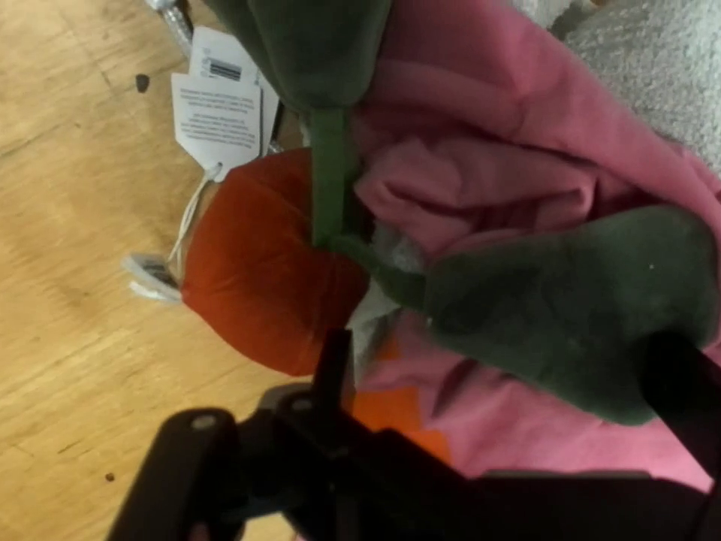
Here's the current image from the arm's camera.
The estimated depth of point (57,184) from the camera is 0.22 meters.
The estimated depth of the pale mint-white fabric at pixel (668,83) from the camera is 0.14 meters.
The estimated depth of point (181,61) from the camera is 0.21 meters.
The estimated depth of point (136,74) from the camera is 0.21 meters.
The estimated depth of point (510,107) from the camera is 0.14 meters.
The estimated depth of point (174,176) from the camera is 0.22 meters.
